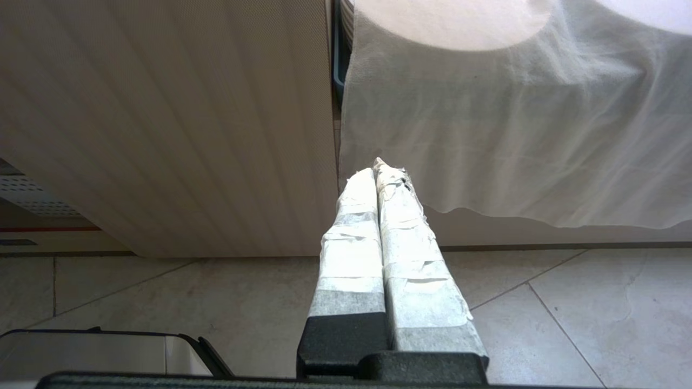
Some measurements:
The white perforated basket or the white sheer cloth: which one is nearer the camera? white sheer cloth
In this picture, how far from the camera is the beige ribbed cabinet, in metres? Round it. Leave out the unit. 0.37
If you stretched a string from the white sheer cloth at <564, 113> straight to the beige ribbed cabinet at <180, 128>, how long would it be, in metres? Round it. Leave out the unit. 0.41
